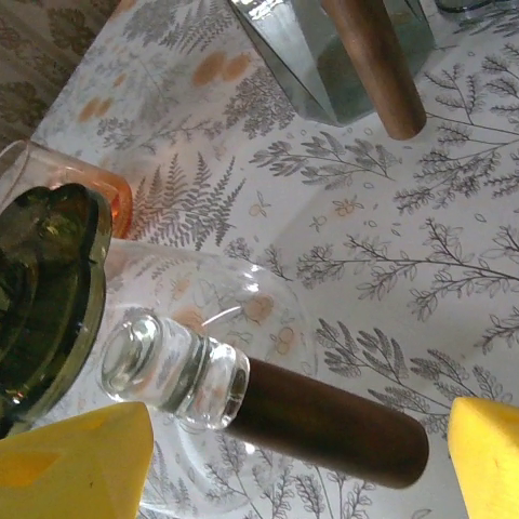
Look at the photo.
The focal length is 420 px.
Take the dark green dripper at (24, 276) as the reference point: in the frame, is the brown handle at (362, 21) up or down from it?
Up
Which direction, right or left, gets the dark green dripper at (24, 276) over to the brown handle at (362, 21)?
Right
